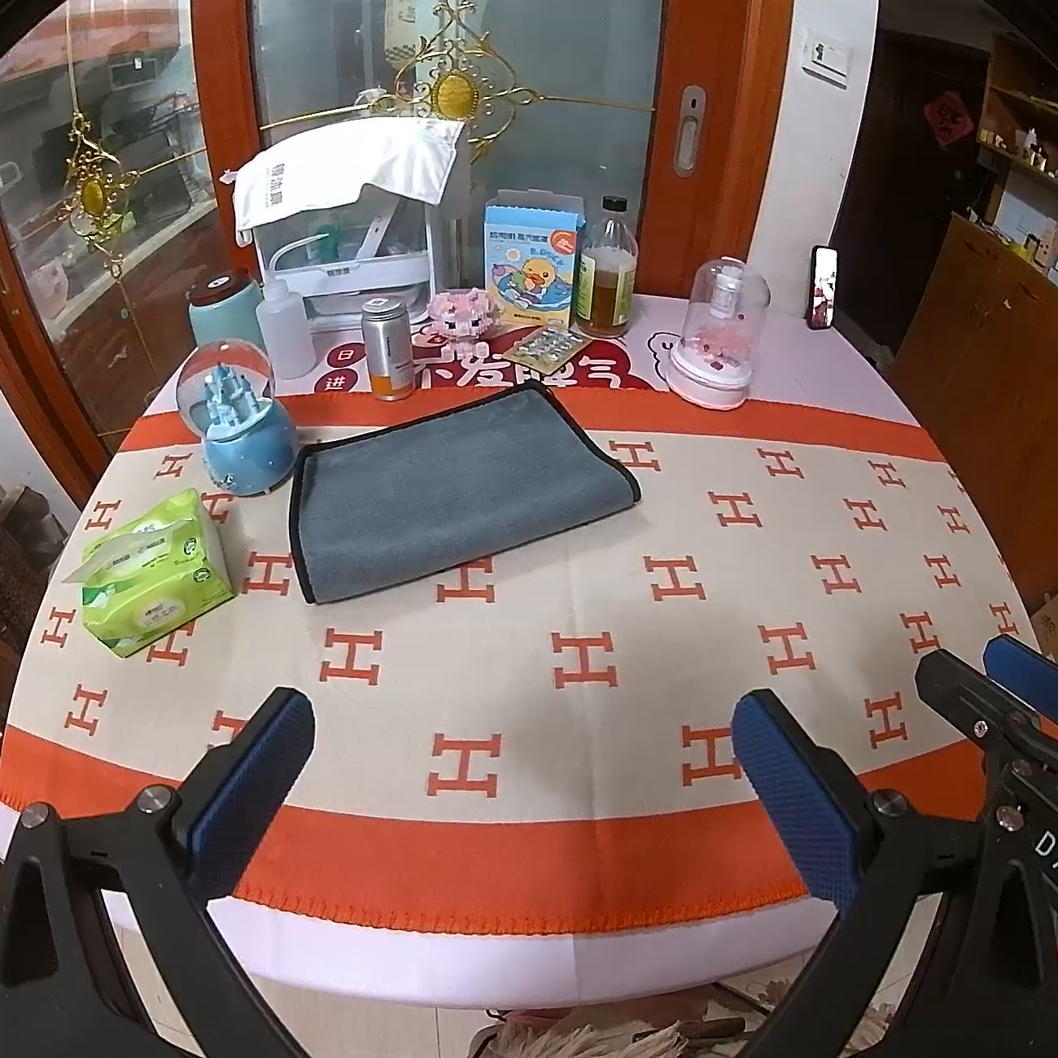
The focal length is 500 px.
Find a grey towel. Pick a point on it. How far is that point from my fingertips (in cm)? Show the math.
Where the fingertips would meet: pixel (517, 682), depth ≈ 13.1 cm
Grey towel: pixel (409, 501), depth ≈ 43.5 cm
Forward = object depth − fingertip depth = 43.5 − 13.1 = 30.4 cm
Right of the fingertips ≈ -9.5 cm
Down from the fingertips ≈ -7.9 cm
Total distance = √(forward² + right² + down²) = √(30.4² + (-9.5)² + (-7.9)²) = 32.8 cm
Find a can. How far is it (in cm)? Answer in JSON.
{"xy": [387, 328], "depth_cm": 47.3}
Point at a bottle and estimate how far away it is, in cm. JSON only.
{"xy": [609, 259], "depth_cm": 54.7}
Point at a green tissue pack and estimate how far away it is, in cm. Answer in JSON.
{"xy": [152, 574], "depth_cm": 32.1}
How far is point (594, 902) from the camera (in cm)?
25.7
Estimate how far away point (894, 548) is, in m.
0.434
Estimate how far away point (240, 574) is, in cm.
39.6
